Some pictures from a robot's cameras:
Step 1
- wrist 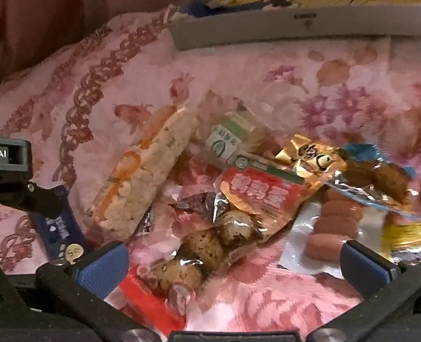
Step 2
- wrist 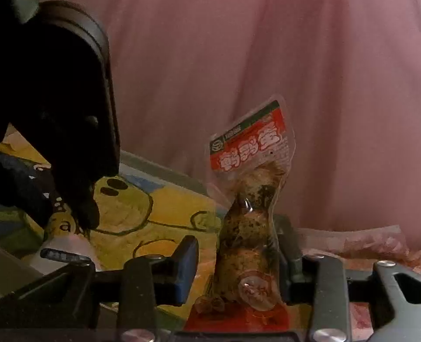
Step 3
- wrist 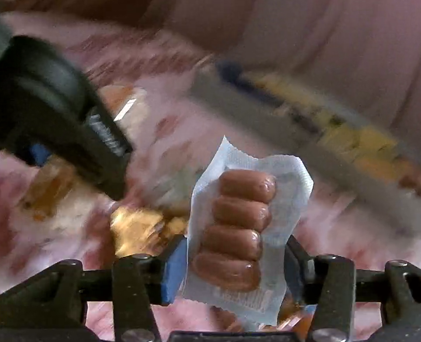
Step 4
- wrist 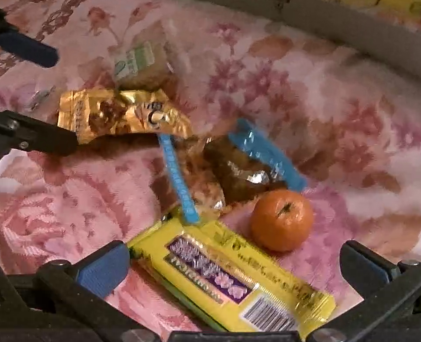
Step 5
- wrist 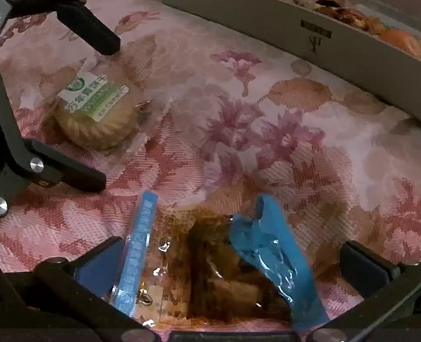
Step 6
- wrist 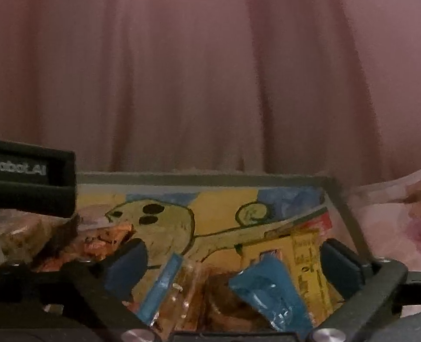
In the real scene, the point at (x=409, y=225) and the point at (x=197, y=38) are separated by 14.1 inches, point to point.
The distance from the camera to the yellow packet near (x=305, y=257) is 7.9 inches.
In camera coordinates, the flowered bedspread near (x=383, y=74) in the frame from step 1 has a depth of 10.4 inches.
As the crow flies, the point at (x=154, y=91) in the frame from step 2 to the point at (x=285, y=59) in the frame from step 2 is 7.9 inches.
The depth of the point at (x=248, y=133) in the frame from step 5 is 7.1 inches.
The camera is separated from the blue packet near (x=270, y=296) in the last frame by 6.0 inches.
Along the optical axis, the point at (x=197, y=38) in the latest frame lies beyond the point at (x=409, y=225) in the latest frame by 7.1 inches.
